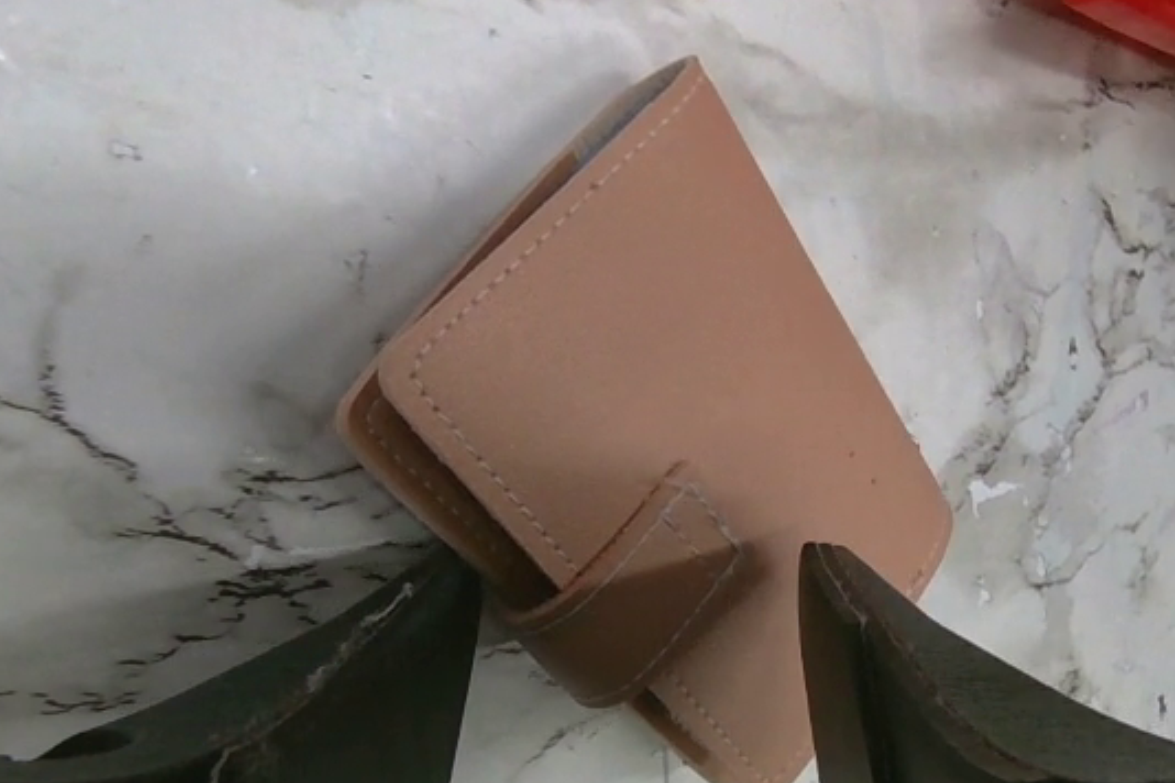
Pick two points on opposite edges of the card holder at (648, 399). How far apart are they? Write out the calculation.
True span ≈ 7.5 cm
Opposite edges: (495, 618), (845, 323)
Span in the image = √((845 − 495)² + (618 − 323)²) = 458 px
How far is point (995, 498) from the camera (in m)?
0.23
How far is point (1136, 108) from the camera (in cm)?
23.6
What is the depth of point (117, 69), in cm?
11.5
